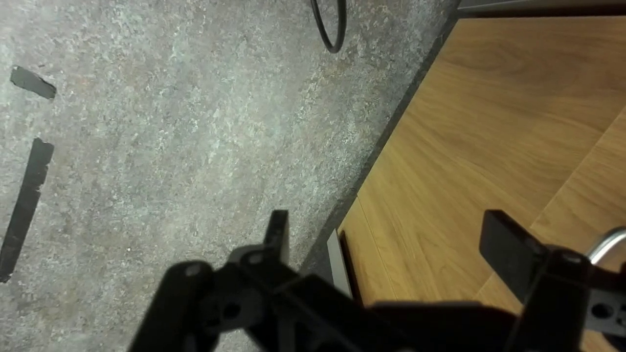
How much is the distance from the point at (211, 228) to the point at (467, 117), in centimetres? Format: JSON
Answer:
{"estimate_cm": 74.4}
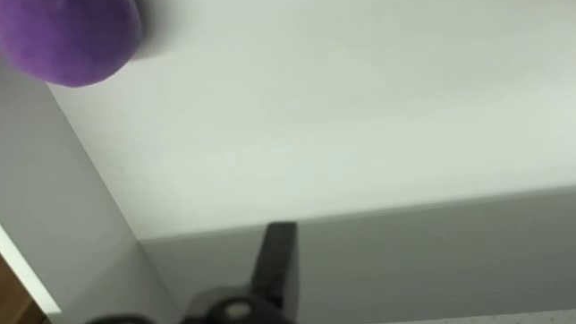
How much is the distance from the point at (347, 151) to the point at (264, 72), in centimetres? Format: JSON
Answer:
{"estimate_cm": 7.3}
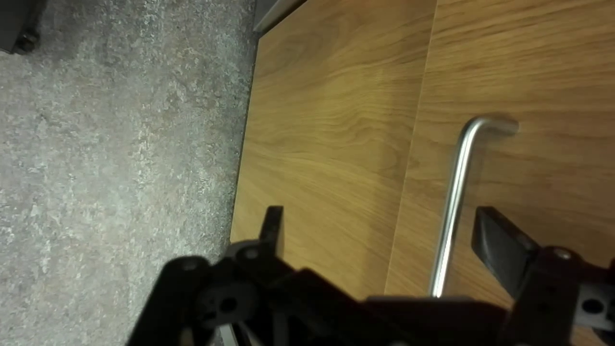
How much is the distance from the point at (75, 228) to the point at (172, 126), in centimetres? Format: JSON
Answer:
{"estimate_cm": 30.6}
